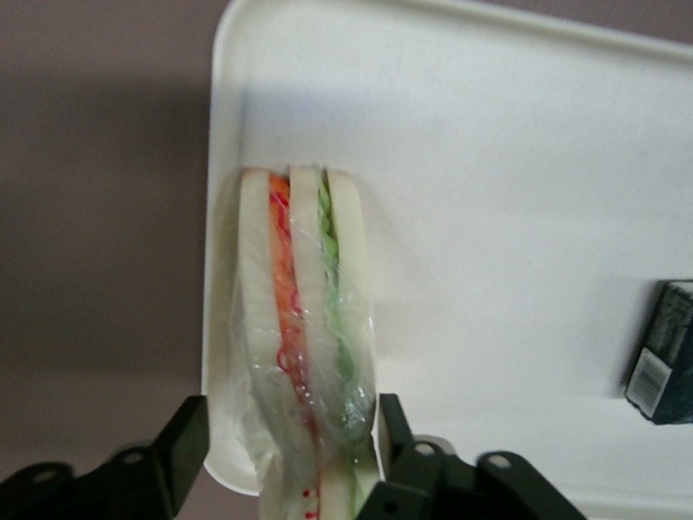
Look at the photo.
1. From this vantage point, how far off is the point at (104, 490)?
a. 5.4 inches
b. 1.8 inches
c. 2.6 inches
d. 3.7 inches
d
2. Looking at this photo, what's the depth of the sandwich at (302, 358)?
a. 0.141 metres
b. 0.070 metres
a
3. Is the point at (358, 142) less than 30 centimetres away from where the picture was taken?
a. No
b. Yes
b
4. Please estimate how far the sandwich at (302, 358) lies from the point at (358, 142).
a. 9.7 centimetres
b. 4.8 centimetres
a
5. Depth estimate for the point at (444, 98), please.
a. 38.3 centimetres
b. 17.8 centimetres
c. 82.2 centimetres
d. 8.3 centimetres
b
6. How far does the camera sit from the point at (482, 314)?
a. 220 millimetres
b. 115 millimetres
a
